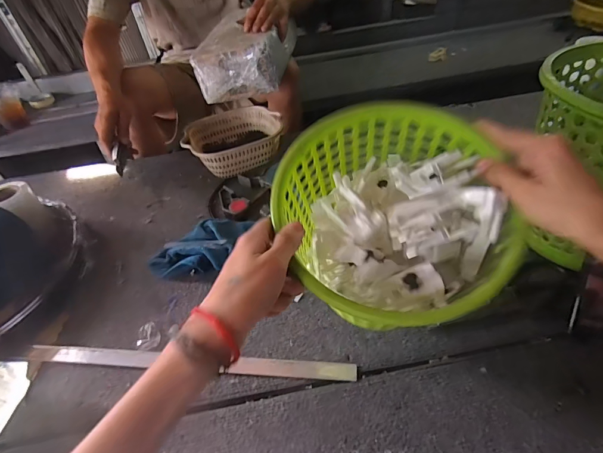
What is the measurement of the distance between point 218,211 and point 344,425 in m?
0.42

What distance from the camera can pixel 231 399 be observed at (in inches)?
16.76

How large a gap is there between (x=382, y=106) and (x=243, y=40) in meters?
0.52

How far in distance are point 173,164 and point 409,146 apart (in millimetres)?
648

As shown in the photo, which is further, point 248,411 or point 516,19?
point 516,19

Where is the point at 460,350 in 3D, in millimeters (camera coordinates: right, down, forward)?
(198, 154, 433)

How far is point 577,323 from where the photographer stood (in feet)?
1.42

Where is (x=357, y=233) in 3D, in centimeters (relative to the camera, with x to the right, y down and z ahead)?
(4.6, 0.6, 28.9)

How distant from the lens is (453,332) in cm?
45.2

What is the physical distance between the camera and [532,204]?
25.2 cm

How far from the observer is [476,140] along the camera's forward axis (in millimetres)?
302

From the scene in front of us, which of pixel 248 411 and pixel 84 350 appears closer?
pixel 248 411

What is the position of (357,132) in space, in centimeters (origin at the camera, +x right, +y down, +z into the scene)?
(5.7, -9.5, 35.0)

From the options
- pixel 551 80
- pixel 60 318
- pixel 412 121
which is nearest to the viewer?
pixel 412 121

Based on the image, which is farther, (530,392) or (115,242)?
(115,242)

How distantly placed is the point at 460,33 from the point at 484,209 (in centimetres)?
139.1

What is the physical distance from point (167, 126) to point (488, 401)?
1.02 metres

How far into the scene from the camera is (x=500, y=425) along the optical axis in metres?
0.38

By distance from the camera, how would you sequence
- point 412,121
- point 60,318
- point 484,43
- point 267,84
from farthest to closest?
point 484,43
point 267,84
point 60,318
point 412,121

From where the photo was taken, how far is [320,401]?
41.0 cm

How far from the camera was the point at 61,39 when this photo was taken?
134.1cm

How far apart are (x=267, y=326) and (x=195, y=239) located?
7.77 inches

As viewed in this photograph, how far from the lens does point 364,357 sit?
0.44 m
